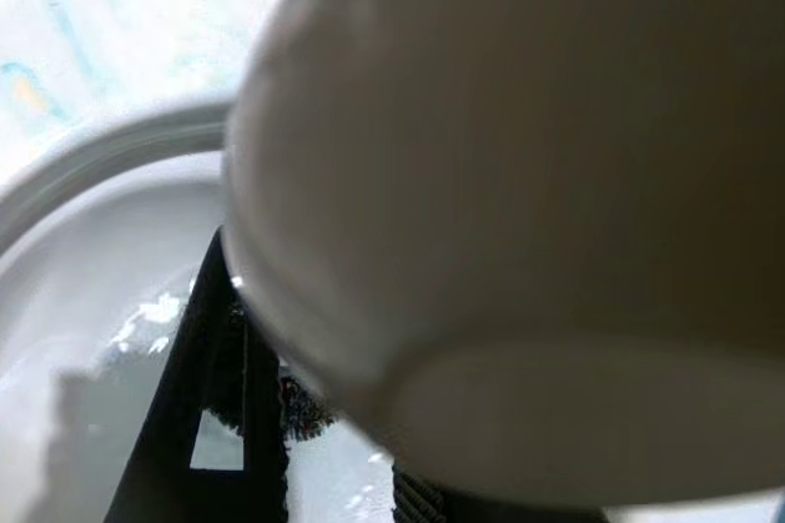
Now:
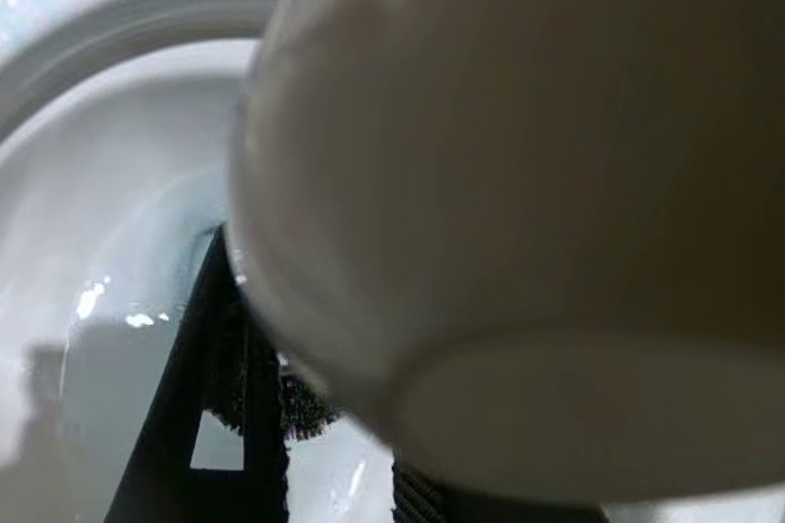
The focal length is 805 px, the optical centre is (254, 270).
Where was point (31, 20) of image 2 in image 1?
[62, 136]
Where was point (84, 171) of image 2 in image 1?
[101, 257]
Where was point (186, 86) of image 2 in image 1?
[200, 189]
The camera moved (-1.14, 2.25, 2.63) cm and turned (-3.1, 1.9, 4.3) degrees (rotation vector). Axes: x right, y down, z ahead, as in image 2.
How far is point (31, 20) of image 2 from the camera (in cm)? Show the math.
In image 1: (62, 136)
Lens distortion: small
Corrected for the turn = (62, 136) rotated by (3.1, -1.9, -4.3) degrees = (20, 106)
Disparity in y = 106 - 20 = 86 px
Pixels from centre = 106 - 270 = -164 px
Depth = (focal length × move down - pixels from centre × move ahead) / disparity = (805 × 2.25 - (-164) × 2.63) / 86 = (1811.25 - (-431.32)) / 86 = 2242.57 / 86 = 26.1 cm
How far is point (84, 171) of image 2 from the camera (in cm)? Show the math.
In image 1: (101, 257)
Lens distortion: small
Corrected for the turn = (101, 257) rotated by (3.1, -1.9, -4.3) degrees = (71, 226)
Disparity in y = 226 - 171 = 55 px
Pixels from centre = 226 - 270 = -44 px
Depth = (focal length × move down - pixels from centre × move ahead) / disparity = (805 × 2.25 - (-44) × 2.63) / 55 = (1811.25 - (-115.72)) / 55 = 1926.97 / 55 = 35.0 cm
